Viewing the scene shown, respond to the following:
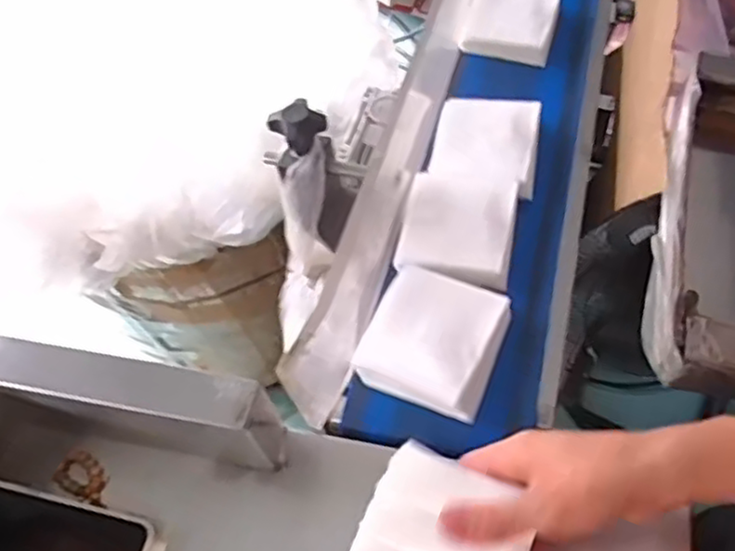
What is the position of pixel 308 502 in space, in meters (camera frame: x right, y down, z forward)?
(-0.039, 0.161, 0.531)

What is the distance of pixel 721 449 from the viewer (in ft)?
1.238

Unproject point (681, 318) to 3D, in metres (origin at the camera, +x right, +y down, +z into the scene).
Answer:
(0.226, 0.031, 0.473)

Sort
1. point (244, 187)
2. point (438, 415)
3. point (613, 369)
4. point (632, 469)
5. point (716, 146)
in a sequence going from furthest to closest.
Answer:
point (613, 369) → point (244, 187) → point (716, 146) → point (438, 415) → point (632, 469)

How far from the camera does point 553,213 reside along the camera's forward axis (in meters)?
0.640

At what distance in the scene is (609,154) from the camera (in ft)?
2.382

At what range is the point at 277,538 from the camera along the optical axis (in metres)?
0.525

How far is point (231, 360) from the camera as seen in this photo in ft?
4.213

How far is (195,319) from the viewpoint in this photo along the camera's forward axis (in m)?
1.111

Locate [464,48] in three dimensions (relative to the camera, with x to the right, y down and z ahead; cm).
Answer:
(10.6, -24.7, 72.6)

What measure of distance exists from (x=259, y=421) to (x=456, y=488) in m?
0.187

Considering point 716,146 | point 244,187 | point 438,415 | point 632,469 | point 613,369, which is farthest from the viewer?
point 613,369

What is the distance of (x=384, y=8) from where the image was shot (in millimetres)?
1992

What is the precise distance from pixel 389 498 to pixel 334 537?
11.7 cm

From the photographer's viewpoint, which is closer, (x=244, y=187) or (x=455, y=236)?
(x=455, y=236)

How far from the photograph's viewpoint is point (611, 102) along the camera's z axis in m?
0.709

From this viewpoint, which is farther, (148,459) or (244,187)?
(244,187)

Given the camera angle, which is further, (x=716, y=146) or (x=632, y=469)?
(x=716, y=146)

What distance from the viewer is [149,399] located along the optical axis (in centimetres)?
46.1

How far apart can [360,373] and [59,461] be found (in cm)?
22.0

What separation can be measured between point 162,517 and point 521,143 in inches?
16.23

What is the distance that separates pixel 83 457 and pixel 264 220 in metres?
0.335

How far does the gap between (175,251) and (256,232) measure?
0.107 metres
